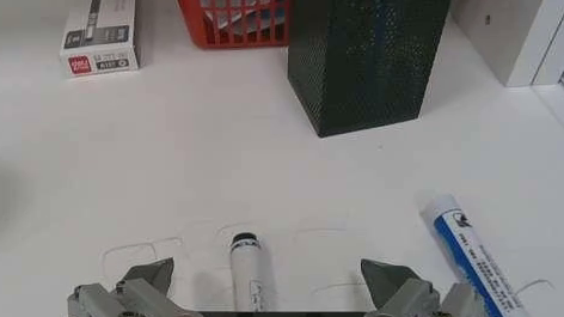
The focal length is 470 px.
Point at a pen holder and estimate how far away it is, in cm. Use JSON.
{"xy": [366, 28], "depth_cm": 25.4}
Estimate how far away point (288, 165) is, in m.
0.29
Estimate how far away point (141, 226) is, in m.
0.26
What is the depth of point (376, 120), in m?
0.31
